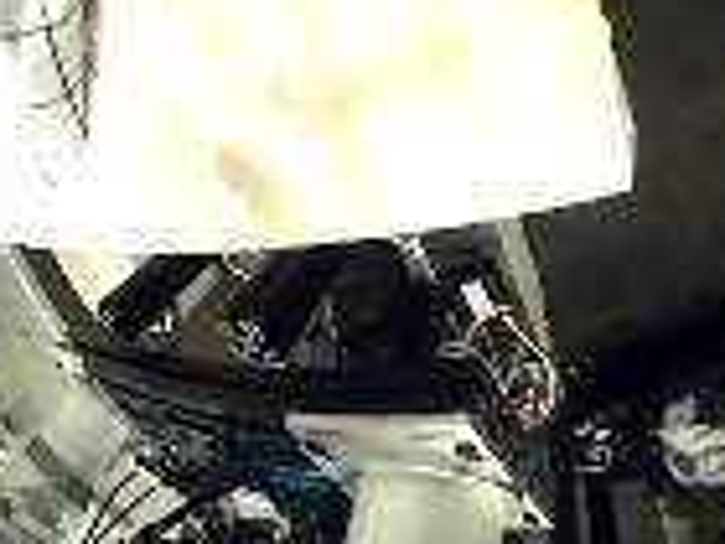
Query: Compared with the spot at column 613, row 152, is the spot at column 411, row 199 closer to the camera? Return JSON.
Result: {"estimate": false}
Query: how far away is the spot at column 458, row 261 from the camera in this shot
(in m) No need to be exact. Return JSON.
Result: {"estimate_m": 0.62}
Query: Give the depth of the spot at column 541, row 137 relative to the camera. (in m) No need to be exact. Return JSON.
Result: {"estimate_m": 0.17}
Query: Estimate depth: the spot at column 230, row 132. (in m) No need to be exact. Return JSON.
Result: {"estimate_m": 0.24}
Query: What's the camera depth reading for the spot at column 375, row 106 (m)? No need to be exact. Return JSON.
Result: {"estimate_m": 0.19}
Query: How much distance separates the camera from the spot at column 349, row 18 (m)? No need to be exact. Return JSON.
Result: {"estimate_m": 0.17}
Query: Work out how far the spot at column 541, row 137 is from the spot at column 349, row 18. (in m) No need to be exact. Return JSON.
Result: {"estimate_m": 0.11}
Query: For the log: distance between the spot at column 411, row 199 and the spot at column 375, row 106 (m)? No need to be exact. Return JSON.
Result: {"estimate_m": 0.05}
